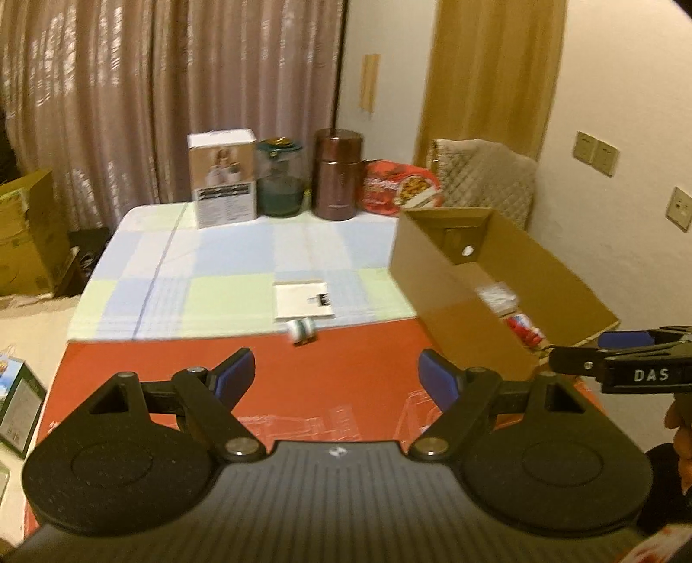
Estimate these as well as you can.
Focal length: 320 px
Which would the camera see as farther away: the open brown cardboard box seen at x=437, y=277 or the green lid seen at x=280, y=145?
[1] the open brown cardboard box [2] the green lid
2
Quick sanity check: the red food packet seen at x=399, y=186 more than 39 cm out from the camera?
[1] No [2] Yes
2
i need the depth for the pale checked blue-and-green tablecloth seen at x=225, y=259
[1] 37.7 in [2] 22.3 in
2
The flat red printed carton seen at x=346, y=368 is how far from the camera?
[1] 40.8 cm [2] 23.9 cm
1
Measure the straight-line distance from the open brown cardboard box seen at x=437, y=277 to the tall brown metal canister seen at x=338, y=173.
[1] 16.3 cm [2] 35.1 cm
2
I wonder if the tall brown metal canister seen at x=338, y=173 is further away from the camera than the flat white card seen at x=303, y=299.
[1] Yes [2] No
1
